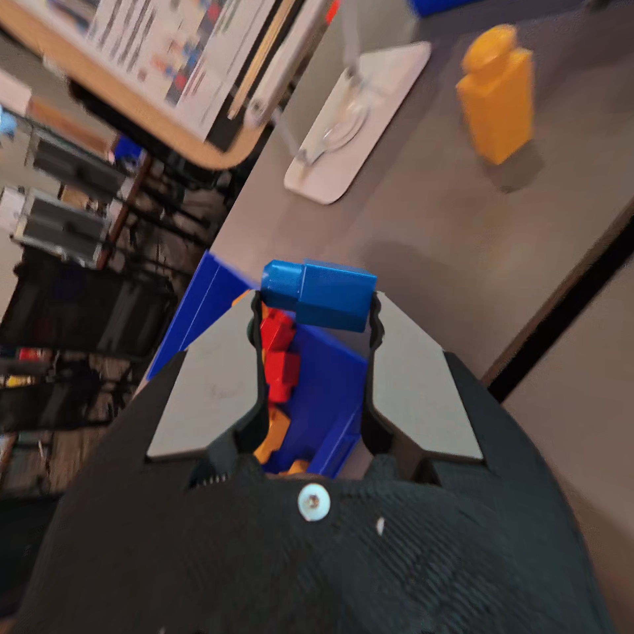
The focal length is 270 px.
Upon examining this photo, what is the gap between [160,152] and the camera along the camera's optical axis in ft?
5.000

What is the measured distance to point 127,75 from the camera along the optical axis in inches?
9.51

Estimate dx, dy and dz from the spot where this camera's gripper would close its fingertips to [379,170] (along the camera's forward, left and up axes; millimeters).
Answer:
(189, -81, 174)

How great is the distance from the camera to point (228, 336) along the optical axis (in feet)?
0.322

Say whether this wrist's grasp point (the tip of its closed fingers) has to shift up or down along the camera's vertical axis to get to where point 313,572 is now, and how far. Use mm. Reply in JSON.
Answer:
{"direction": "down", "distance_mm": 55}

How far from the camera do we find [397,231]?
0.301 m

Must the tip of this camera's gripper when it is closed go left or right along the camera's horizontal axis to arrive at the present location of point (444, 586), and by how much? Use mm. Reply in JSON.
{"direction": "right", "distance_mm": 20}

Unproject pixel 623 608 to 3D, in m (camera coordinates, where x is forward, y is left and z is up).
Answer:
(0.146, -0.168, -0.160)

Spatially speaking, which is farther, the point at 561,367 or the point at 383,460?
the point at 561,367

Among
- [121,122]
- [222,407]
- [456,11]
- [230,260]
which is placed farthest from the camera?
[121,122]

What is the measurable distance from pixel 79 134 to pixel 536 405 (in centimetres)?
477.4

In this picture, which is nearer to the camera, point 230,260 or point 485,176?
point 485,176

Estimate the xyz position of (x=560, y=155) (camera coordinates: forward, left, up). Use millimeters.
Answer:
(219, -200, 133)

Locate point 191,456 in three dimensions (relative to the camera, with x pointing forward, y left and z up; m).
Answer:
(0.061, 0.029, -0.032)

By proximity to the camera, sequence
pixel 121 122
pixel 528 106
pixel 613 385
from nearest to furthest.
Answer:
pixel 613 385 → pixel 528 106 → pixel 121 122

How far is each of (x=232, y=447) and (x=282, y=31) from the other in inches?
13.99

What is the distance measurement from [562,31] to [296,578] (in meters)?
0.426

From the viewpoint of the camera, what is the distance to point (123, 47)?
23.4 centimetres

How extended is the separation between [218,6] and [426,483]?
14.95 inches

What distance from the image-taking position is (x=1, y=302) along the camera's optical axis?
4.485 meters

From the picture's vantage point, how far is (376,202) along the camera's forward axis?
1.089 ft

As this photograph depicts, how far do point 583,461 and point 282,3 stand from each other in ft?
1.440

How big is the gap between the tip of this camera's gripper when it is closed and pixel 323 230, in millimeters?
255

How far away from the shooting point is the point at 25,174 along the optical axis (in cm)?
479.5

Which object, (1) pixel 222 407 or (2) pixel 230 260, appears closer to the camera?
(1) pixel 222 407

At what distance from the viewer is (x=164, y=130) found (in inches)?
10.42

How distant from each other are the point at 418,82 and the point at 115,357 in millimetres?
1832
